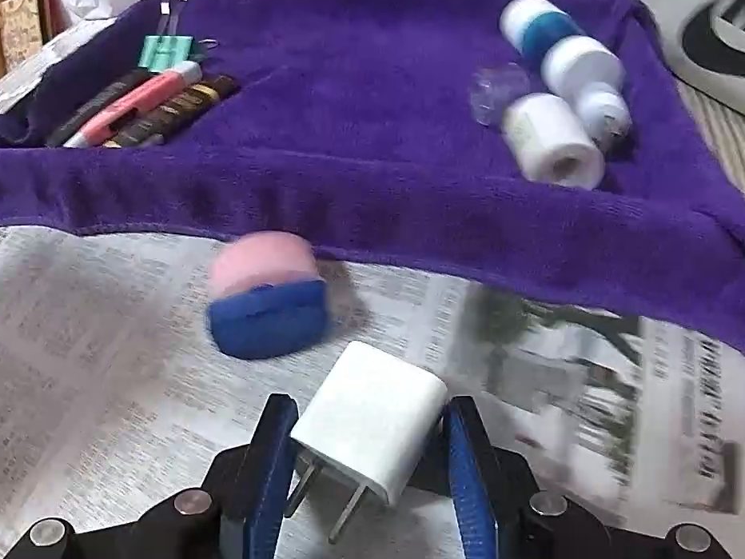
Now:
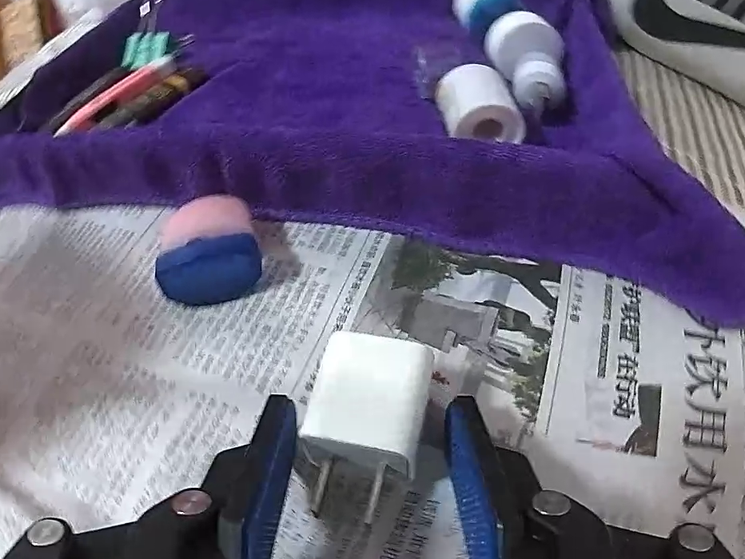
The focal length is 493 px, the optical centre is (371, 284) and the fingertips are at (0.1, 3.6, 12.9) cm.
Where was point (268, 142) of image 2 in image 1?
[334, 174]
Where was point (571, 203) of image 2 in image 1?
[652, 253]
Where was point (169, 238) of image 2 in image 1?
[224, 282]
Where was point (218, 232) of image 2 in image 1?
[286, 278]
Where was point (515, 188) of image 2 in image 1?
[600, 237]
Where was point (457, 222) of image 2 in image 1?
[537, 270]
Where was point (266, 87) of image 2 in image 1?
[309, 103]
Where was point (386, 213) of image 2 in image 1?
[461, 257]
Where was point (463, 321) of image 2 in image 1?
[553, 380]
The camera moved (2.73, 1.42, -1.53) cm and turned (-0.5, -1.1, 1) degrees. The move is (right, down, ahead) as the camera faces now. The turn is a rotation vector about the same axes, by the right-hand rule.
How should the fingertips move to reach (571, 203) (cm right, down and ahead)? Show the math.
Match in image 1: (652, 253)
Lens distortion: too large to triangulate
Depth by eye: about 13.8 cm
Right of the camera: about 6.0 cm
Down from the camera: about -2.4 cm
Offset = (right, down, depth) - fingertips = (6.0, -2.4, 13.8) - (0.1, 3.6, 12.9) = (5.9, -6.0, 0.9) cm
Between the fingers? no
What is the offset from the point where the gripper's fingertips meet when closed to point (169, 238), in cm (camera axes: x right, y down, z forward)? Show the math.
Match in image 1: (224, 282)
Lens distortion: too large to triangulate
Depth by eye: about 16.0 cm
Right of the camera: about -7.0 cm
Down from the camera: about -1.6 cm
Offset = (right, down, depth) - fingertips = (-7.0, -1.6, 16.0) - (0.1, 3.6, 12.9) = (-7.1, -5.2, 3.1) cm
Between the fingers? no
